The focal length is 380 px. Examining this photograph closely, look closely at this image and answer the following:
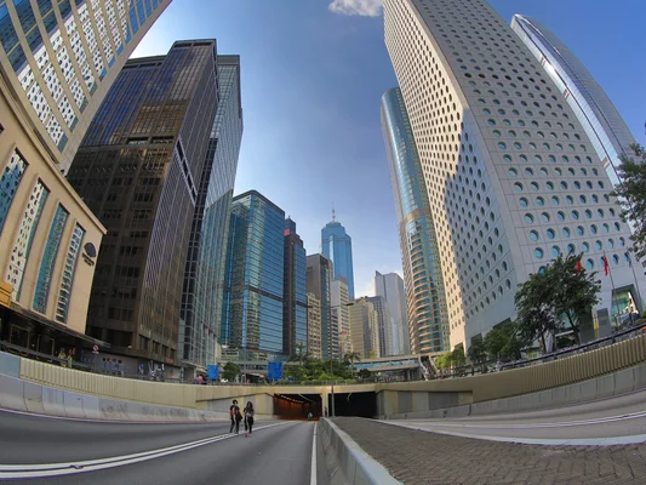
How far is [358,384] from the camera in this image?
5541 centimetres

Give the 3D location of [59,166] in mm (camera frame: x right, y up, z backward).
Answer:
(-31907, 9192, -46662)

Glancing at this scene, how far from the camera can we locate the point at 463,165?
78.1m

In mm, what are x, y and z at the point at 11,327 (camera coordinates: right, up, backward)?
(-27969, -7685, -34581)

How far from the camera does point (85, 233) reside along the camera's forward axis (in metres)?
51.5

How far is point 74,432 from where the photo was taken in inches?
394

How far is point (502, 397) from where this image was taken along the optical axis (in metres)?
25.7

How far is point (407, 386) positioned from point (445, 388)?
10132 mm

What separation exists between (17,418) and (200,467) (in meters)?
5.96

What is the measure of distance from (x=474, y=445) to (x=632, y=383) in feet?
43.6

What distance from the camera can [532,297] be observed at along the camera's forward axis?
35861 mm

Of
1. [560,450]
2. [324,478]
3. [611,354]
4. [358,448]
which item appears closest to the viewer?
[560,450]

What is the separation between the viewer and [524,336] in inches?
1601

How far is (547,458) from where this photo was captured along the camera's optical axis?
4228 mm

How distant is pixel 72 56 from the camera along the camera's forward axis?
1689 inches

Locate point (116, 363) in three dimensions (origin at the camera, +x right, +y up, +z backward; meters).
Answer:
(-31.01, -18.18, -57.80)

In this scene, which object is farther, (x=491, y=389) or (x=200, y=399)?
(x=200, y=399)

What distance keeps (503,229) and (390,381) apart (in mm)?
31072

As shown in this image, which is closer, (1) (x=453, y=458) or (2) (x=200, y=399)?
(1) (x=453, y=458)

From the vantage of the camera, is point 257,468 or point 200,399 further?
point 200,399

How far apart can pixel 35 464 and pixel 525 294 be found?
40.4 metres

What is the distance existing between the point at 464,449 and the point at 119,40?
207 ft

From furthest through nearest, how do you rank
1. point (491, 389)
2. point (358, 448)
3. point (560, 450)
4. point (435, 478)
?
point (491, 389)
point (358, 448)
point (560, 450)
point (435, 478)
